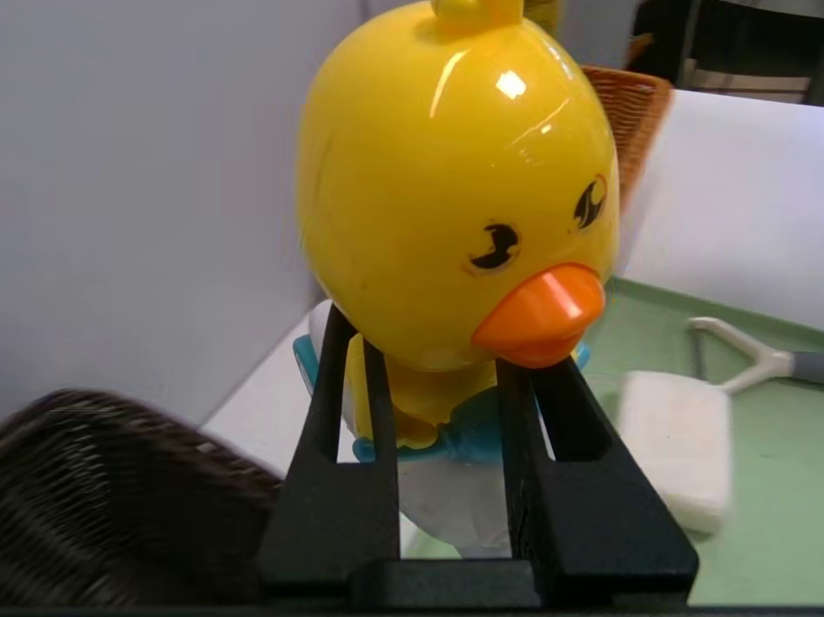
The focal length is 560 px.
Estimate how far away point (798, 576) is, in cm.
27.3
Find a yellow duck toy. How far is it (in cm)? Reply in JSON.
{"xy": [455, 184], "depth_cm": 8.9}
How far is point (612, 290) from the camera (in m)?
0.432
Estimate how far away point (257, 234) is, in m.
0.376
